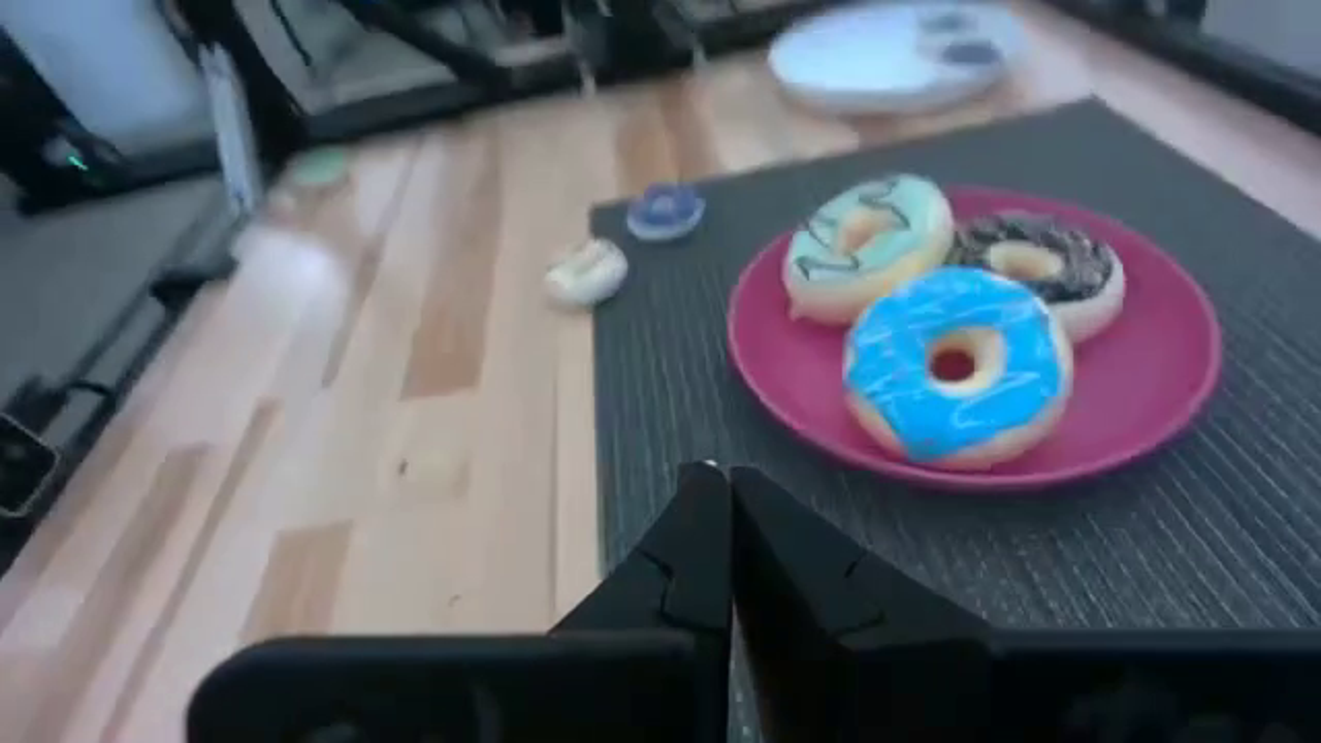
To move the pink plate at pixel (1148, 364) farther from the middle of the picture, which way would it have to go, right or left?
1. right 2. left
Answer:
1. right
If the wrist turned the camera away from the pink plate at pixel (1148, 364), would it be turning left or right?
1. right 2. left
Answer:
2. left
